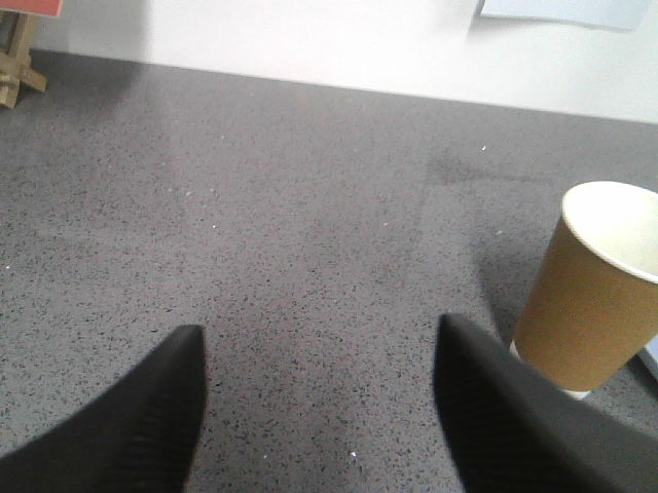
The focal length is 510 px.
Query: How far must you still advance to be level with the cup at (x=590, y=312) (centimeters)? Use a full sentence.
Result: In the gripper's forward direction, the gap from the tips to the cup at (x=590, y=312) measures 14.0 cm.
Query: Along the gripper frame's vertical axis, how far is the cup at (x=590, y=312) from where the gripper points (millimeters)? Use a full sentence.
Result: The gripper's vertical error to the cup at (x=590, y=312), expressed in its own frame, is 77 mm down.
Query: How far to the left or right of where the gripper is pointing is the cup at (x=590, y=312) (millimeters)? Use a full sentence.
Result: The left/right gap between the gripper fingers and the cup at (x=590, y=312) measures 153 mm right.
